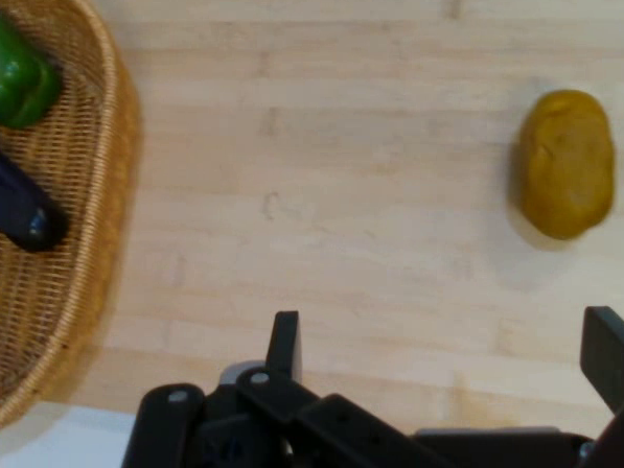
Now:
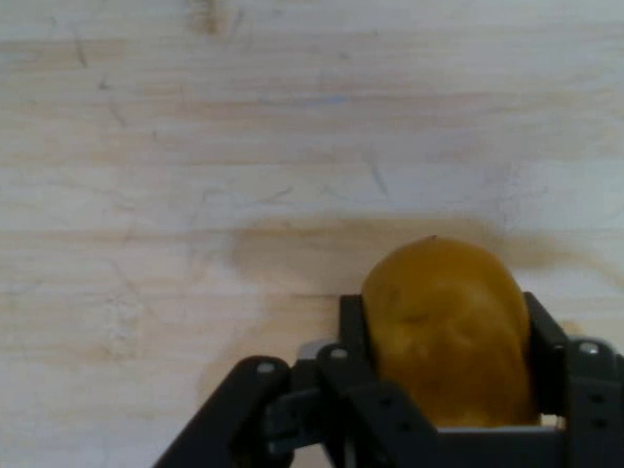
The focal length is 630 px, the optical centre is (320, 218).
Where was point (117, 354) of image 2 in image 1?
[388, 171]
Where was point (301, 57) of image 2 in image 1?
[500, 30]
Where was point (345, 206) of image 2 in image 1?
[519, 102]
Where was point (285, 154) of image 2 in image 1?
[488, 76]
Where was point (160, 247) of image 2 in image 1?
[416, 119]
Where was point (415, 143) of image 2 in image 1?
[560, 72]
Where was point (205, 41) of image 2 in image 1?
[449, 22]
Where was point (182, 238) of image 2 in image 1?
[428, 115]
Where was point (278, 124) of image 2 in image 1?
[485, 62]
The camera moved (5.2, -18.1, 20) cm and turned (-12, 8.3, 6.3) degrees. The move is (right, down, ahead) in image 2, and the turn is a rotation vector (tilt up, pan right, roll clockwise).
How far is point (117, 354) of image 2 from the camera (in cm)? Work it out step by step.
Same point in image 1: (388, 171)
Lens distortion: small
Without the rotation = (388, 171) rotated by (12, -8.3, -6.3) degrees = (284, 32)
Shift in y = 32 - 354 = -322 px
Pixels from centre = 32 - 218 = -186 px
Depth = (focal length * move down - pixels from centre * move ahead) / shift = (630 * (-18.1) - (-186) * 20) / (-322) = (-11403 - (-3720)) / (-322) = -7683 / (-322) = 23.9 cm
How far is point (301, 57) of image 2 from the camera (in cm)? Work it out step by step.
Same point in image 1: (500, 30)
Lens distortion: small
Without the rotation = (500, 30) rotated by (12, -8.3, -6.3) degrees = (386, -133)
Shift in y = -133 - 57 = -190 px
Pixels from centre = -133 - 218 = -351 px
Depth = (focal length * move down - pixels from centre * move ahead) / shift = (630 * (-18.1) - (-351) * 20) / (-190) = (-11403 - (-7020)) / (-190) = -4383 / (-190) = 23.1 cm
